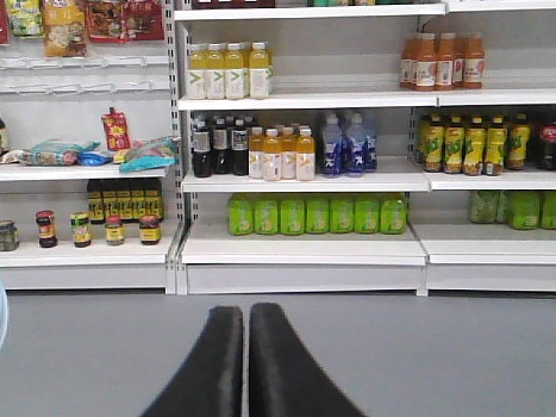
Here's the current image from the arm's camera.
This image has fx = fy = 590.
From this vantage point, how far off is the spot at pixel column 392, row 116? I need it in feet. 7.7
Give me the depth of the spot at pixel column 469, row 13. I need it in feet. 7.2
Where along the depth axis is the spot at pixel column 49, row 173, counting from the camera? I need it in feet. 6.9
